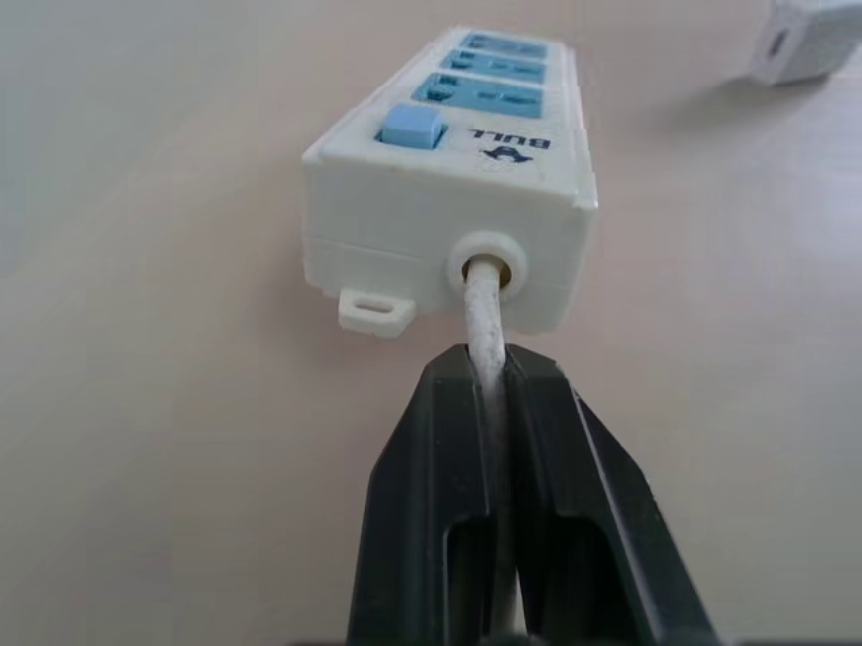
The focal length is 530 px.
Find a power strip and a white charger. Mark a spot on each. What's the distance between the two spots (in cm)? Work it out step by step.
Power strip: at (459, 164), depth: about 10.5 cm
White charger: at (810, 39), depth: about 24.9 cm
Offset across the image: about 20.4 cm
Depth offset = 24.9 - 10.5 = 14.4 cm
Total distance = sqrt(offset across the image^2 + depth offset^2) = sqrt(20.4^2 + 14.4^2) = 25.0 cm
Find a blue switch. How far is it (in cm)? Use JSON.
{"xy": [414, 127], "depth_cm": 10.8}
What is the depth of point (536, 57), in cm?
17.8
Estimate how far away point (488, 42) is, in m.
0.18
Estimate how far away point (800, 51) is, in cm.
25.3
